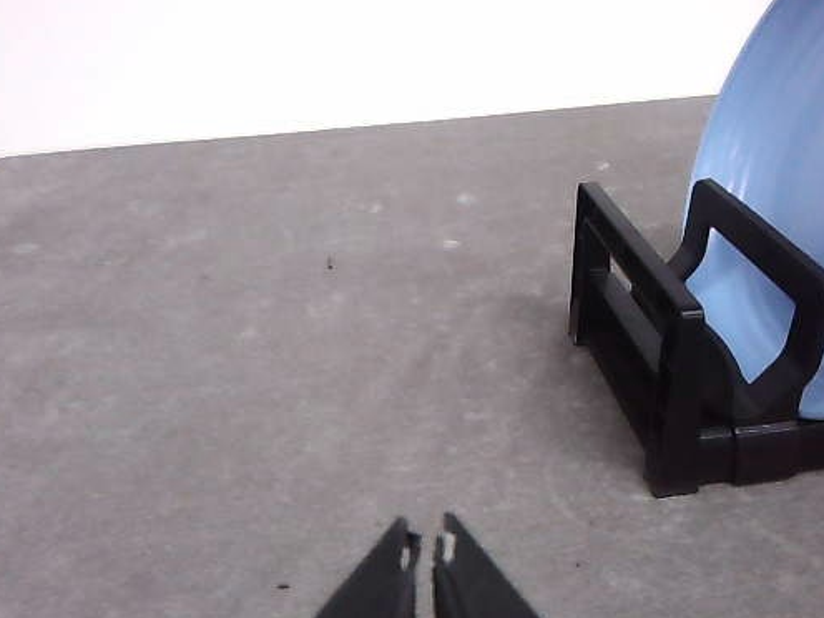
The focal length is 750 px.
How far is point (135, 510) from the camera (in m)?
0.294
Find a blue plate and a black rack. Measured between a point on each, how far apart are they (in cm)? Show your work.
Blue plate: pixel (819, 135), depth ≈ 33.4 cm
Black rack: pixel (708, 426), depth ≈ 27.8 cm
Gap across the image ≈ 14.1 cm
Depth gap = 33.4 - 27.8 = 5.6 cm
Distance = √(gap across the image² + depth gap²) = √(14.1² + 5.6²) = 15.2 cm
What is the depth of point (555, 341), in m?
0.374
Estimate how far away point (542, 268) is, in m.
0.439
